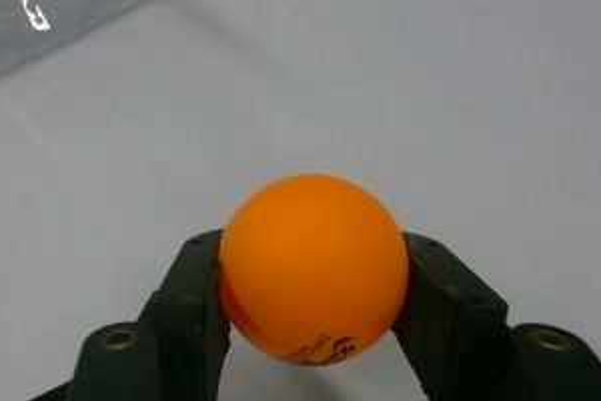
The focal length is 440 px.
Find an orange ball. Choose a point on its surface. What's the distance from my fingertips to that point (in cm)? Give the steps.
Where the fingertips would meet: pixel (308, 265), depth ≈ 11.2 cm
Orange ball: pixel (313, 249), depth ≈ 7.1 cm
Ahead = object depth − fingertip depth = 7.1 − 11.2 = -4.1 cm
Right of the fingertips ≈ -0.2 cm
Down from the fingertips ≈ -0.5 cm
Distance = √(ahead² + right² + down²) = √((-4.1)² + (-0.2)² + (-0.5)²) = 4.1 cm
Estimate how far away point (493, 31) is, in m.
0.216
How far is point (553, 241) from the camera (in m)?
0.161
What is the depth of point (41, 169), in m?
0.178
